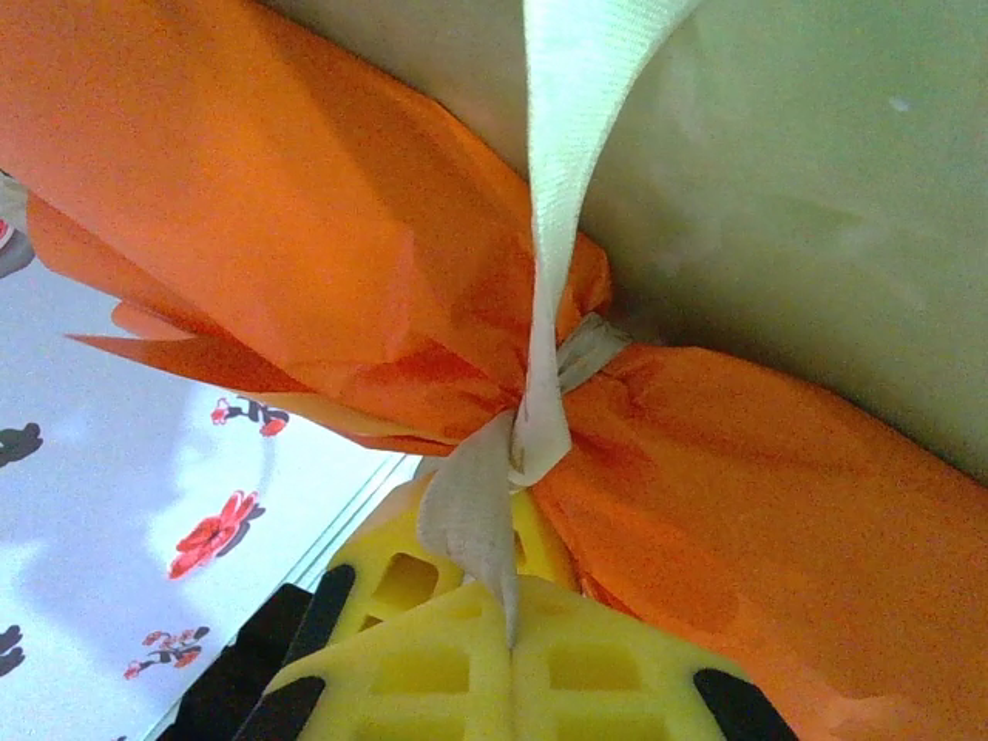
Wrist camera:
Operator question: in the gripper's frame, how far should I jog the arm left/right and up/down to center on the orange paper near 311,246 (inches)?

Left: 1.5 inches; up: 1.8 inches.

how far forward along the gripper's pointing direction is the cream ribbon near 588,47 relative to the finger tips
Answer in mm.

About 6 millimeters.

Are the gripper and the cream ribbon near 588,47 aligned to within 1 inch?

No.

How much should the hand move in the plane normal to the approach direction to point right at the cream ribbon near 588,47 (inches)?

Right: 0.3 inches; up: 3.0 inches.

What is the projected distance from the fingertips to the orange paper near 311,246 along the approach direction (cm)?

About 4.4 centimeters.

